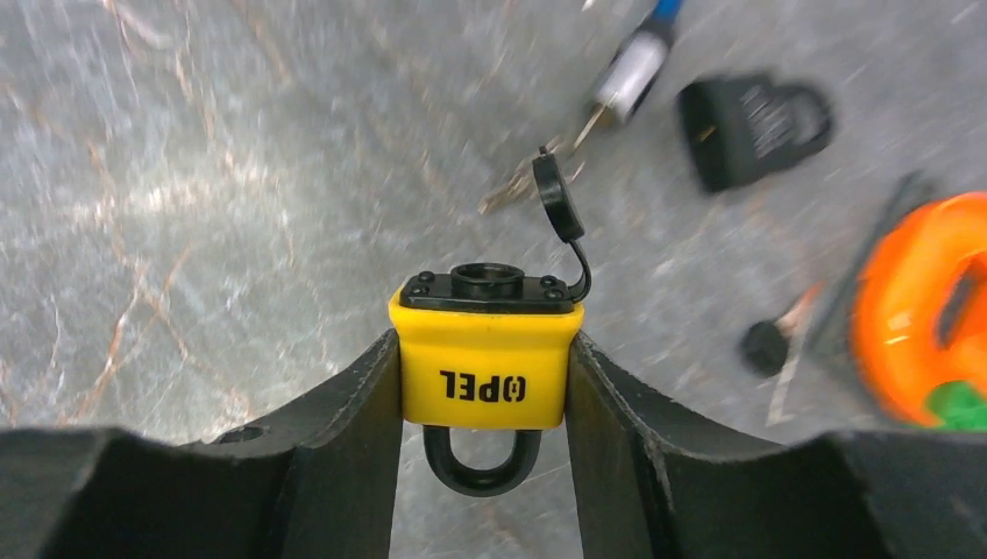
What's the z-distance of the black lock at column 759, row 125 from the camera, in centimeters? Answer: 24 cm.
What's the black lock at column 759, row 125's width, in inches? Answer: 2 in.
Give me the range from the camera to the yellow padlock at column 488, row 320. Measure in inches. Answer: 5 in.
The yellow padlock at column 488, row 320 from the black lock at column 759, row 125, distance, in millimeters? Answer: 198 mm.
